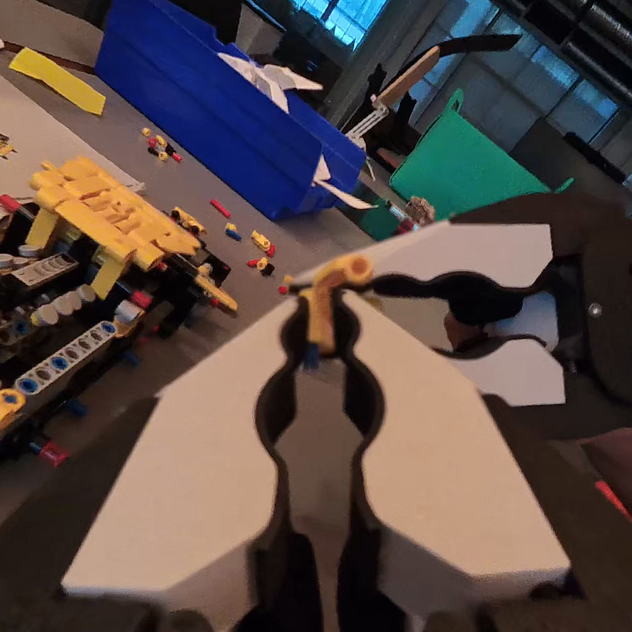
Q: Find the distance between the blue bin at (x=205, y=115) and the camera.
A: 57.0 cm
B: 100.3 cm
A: A: 57.0 cm
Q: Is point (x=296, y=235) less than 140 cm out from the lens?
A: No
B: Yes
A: B: Yes
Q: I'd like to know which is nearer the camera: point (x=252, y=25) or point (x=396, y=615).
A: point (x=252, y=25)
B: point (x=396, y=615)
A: B: point (x=396, y=615)
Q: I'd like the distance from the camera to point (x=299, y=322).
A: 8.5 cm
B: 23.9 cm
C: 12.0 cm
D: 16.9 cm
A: C: 12.0 cm
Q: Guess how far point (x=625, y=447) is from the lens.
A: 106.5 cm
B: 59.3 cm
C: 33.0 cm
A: C: 33.0 cm
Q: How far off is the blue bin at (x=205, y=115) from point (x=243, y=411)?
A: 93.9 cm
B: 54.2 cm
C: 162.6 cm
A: B: 54.2 cm
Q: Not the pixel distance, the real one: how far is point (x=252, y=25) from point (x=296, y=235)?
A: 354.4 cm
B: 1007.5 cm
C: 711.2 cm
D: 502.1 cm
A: D: 502.1 cm
